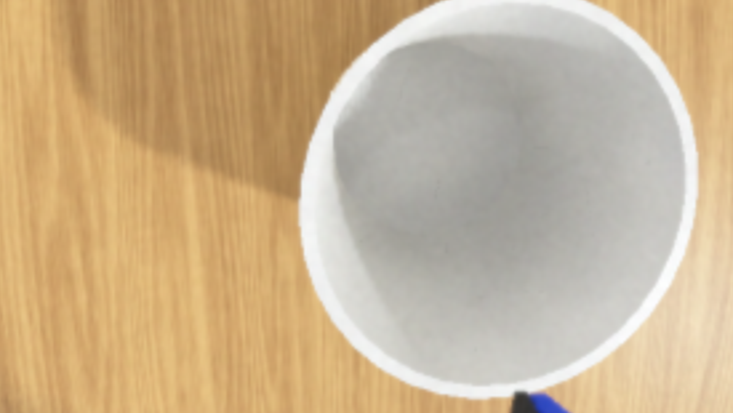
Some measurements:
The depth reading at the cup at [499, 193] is 26cm.
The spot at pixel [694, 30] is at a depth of 27cm.
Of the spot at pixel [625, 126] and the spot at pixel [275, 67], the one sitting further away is the spot at pixel [275, 67].
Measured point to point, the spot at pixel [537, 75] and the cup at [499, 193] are 4cm apart.
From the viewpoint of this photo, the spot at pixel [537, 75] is 23cm away.
